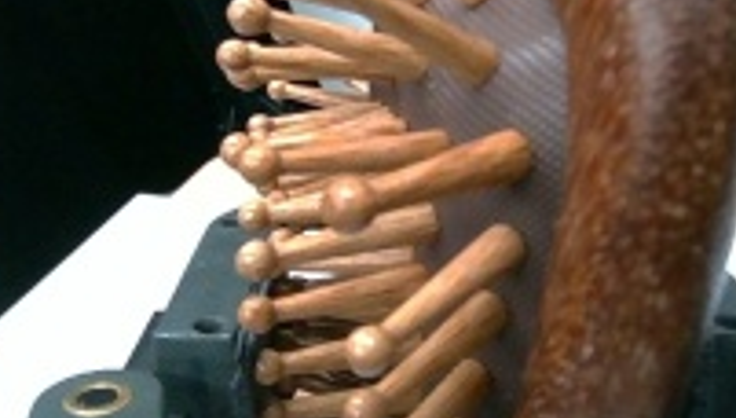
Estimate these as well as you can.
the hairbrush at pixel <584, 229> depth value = 6.2 centimeters
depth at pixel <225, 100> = 168.0 centimeters
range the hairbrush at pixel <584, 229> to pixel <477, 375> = 2.5 centimeters
